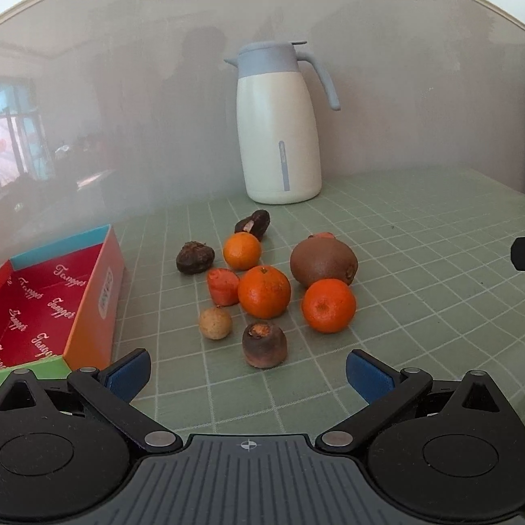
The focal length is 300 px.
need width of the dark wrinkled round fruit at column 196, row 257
Approx. 1.5 in
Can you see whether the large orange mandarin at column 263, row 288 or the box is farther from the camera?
The box
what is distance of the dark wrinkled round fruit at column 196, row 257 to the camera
Approx. 11.7 in
